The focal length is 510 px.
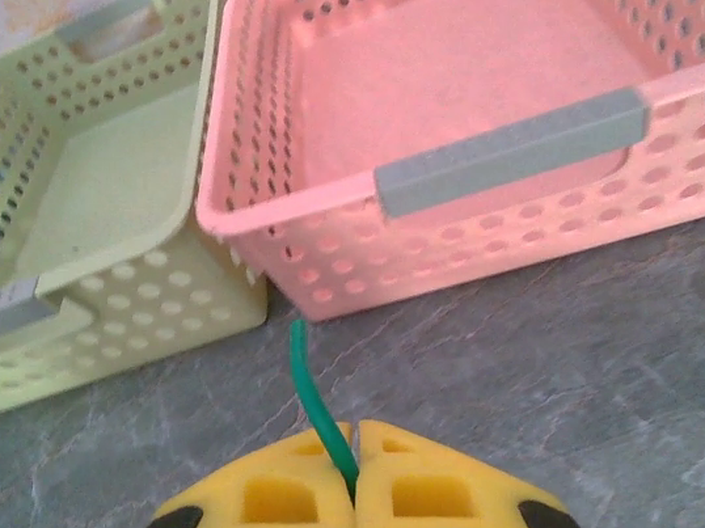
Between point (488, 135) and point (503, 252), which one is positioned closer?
point (488, 135)

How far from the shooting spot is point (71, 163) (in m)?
0.414

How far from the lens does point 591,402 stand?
7.03 inches

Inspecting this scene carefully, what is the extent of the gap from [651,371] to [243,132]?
0.631ft

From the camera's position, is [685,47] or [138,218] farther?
[138,218]

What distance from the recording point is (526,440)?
0.179m

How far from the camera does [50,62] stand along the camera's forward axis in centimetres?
40.1

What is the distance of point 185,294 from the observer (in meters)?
0.218

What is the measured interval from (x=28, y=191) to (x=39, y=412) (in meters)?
0.193

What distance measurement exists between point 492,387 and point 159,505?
0.144 meters

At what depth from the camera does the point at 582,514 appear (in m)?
0.161

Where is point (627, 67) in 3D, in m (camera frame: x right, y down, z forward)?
(0.145, -0.104, 0.266)

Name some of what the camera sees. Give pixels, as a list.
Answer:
- green wire (304, 383)

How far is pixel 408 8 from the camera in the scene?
38.1cm

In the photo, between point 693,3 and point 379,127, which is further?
point 379,127

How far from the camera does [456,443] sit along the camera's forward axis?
186 millimetres

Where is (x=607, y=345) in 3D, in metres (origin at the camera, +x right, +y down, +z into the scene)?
(0.094, 0.030, 0.188)

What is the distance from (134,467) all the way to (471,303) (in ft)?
0.540
